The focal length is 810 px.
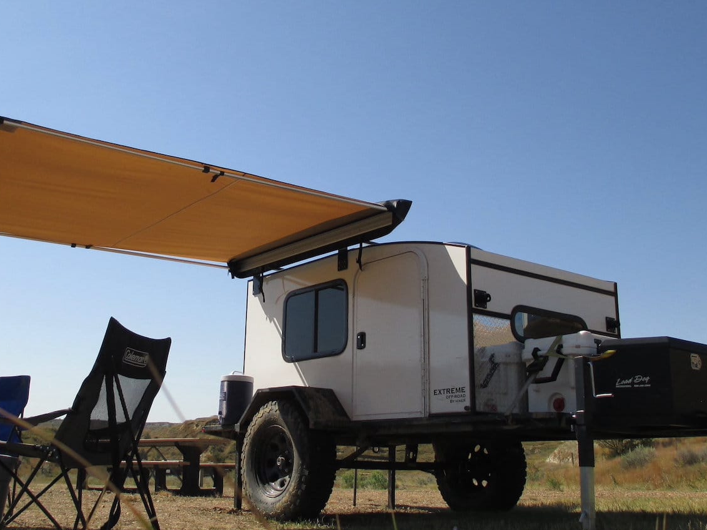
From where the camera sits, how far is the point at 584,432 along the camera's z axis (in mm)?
4961

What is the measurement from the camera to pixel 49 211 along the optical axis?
6.66 m

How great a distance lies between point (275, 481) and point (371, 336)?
4.72ft

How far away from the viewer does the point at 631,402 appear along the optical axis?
536cm

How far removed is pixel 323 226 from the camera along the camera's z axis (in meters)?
7.05

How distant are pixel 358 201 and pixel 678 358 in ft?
8.08

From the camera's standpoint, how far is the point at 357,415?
6.43 meters

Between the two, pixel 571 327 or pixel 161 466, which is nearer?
pixel 571 327

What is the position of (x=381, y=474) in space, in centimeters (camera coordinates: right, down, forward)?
(47, 359, 1412)

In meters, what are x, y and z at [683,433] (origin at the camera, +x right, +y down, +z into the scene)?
(2.46, 1.25, 6.22)

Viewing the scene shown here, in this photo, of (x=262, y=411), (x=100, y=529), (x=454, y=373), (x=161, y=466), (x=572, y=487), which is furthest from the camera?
(x=572, y=487)

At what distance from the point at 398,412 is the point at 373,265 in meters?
1.21

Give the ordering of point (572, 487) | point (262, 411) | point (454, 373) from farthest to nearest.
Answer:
1. point (572, 487)
2. point (262, 411)
3. point (454, 373)

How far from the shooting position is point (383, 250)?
646 cm

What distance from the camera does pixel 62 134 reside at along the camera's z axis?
480 cm

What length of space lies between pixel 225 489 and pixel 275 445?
3.47 m

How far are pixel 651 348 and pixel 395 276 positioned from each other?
6.32 ft

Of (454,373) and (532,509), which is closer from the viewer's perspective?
(454,373)

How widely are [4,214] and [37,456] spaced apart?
340 cm

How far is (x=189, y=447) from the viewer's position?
361 inches

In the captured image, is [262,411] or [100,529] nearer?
[100,529]

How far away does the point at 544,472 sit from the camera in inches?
666

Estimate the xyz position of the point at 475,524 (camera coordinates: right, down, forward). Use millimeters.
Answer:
(863, 1839, 5880)
